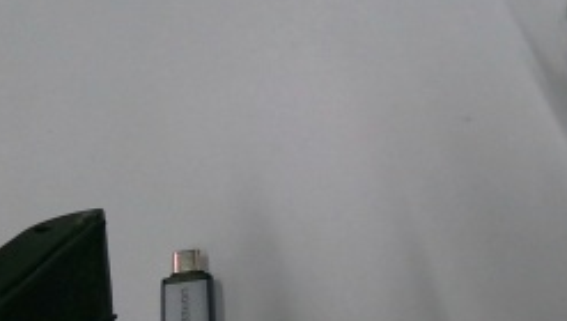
Between the surface at (503,150) and the surface at (70,209), the distance is 14.3 centimeters.
The camera sees the surface at (148,299) at a depth of 14.8 centimeters.
The z-distance from the camera to the surface at (503,150) is 16.0 centimeters.
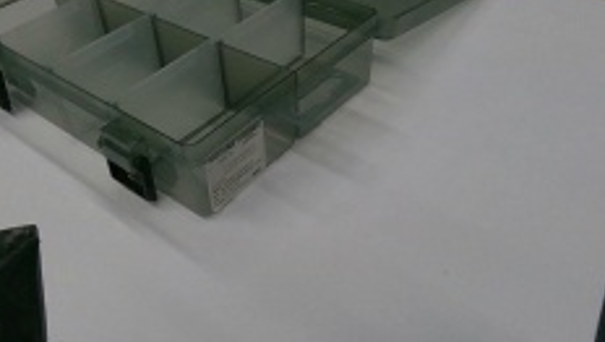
Between the surface at (35,103) and the surface at (342,262), the distance is 18.5 centimeters.
The camera sees the surface at (173,285) at a depth of 21.4 centimeters.
The z-distance from the camera to the surface at (35,103) is 29.0 centimeters.
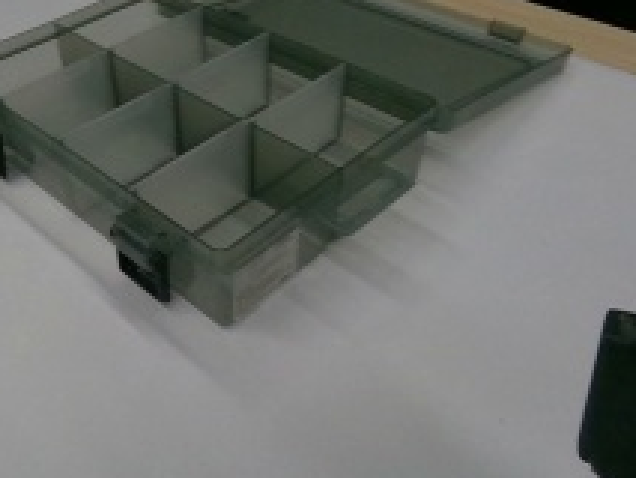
Between the surface at (240,357) and the surface at (225,318), the distance is 1.6 centimeters.
The camera sees the surface at (240,357) at a depth of 23.2 centimeters.
The z-distance from the camera to the surface at (428,19) is 42.6 centimeters.
